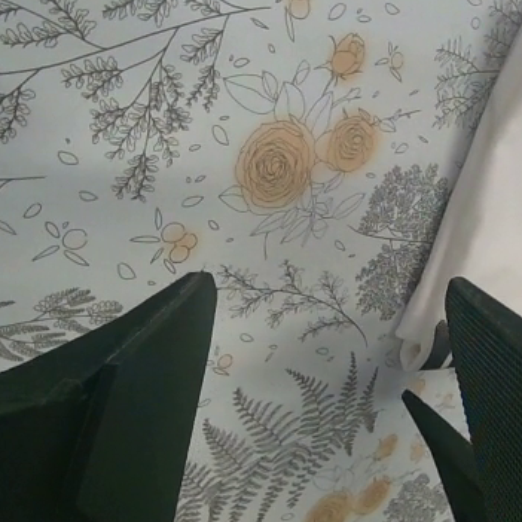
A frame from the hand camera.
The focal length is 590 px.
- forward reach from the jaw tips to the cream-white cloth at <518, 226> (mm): 128
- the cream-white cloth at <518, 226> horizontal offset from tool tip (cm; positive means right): 10.8
